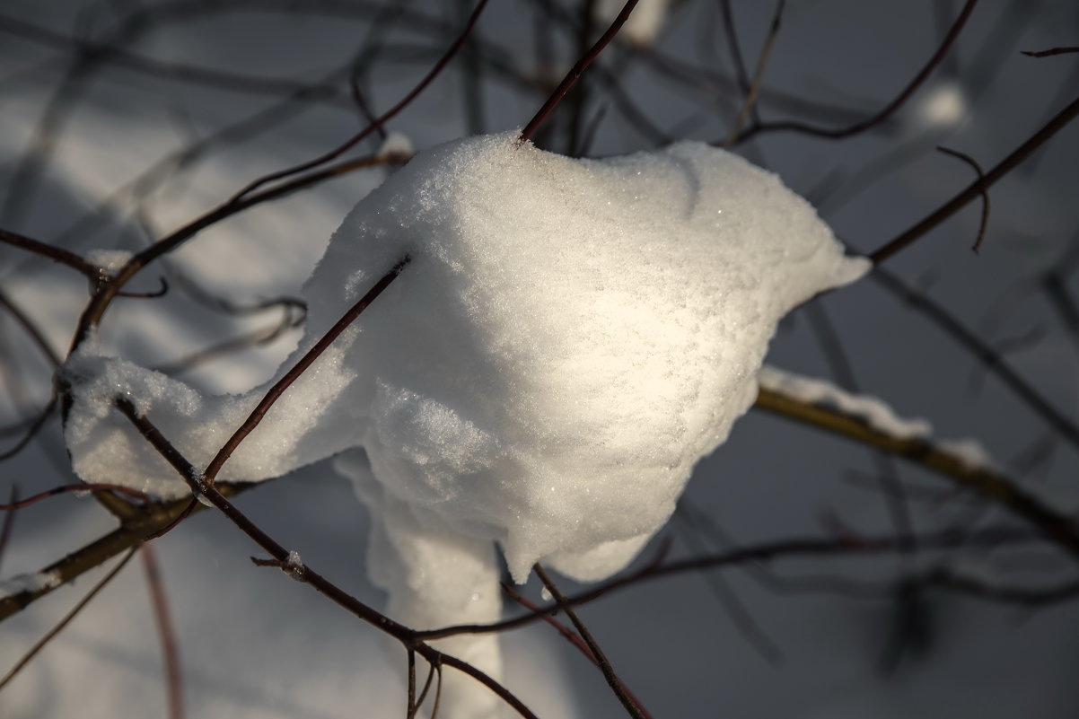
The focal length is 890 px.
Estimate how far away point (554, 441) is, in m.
0.25
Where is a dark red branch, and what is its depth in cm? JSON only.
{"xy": [299, 372], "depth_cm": 23.0}
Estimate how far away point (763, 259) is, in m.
0.28
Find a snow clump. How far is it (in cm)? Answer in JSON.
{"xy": [509, 366], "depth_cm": 25.0}
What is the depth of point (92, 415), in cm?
25.8
